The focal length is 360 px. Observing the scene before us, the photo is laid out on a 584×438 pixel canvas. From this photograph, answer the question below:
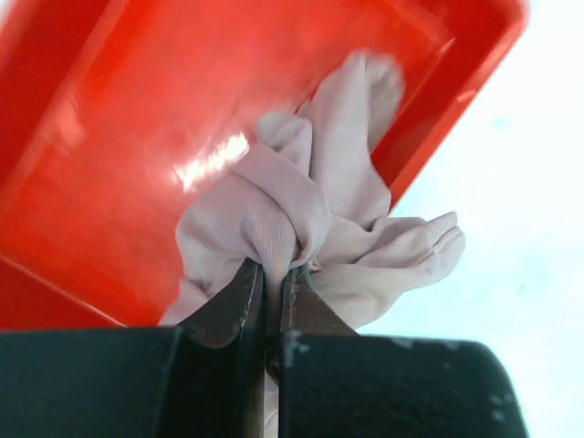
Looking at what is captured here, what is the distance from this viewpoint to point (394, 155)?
0.293 metres

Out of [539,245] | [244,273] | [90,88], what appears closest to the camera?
[244,273]

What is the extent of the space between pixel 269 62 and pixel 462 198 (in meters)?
0.223

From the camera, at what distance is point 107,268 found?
336mm

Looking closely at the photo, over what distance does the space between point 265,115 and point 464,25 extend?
0.180m

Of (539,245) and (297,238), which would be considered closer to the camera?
(297,238)

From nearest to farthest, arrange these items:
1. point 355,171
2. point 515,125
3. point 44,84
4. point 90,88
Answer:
1. point 355,171
2. point 44,84
3. point 90,88
4. point 515,125

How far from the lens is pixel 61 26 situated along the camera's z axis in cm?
25.9

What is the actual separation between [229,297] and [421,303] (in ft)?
1.057

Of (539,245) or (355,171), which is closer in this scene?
(355,171)

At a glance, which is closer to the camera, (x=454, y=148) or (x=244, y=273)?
(x=244, y=273)

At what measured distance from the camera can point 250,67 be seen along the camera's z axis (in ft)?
1.006

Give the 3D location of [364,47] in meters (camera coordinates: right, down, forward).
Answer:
(0.065, -0.152, 0.309)

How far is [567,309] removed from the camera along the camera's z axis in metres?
0.386

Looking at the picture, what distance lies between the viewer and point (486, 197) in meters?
0.352

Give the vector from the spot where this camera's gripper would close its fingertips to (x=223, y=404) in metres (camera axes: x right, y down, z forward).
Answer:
(-0.006, 0.011, -0.093)

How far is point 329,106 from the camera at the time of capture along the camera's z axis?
25.7 centimetres

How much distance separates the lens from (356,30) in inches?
12.06

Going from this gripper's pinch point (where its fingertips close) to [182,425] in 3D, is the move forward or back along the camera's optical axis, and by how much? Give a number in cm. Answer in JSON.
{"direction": "back", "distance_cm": 11.2}

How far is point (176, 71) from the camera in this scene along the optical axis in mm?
303

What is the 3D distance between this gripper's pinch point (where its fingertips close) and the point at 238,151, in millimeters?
194

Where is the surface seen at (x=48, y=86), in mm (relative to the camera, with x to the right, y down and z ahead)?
(-193, -110, 284)

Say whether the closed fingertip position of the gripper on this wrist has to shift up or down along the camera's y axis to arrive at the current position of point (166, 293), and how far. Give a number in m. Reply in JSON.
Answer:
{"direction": "down", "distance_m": 0.051}

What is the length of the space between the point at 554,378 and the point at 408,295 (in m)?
0.210

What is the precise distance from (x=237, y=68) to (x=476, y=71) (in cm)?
18.9

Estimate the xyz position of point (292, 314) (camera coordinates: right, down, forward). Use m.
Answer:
(0.001, 0.022, 0.086)

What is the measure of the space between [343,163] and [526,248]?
0.836 feet
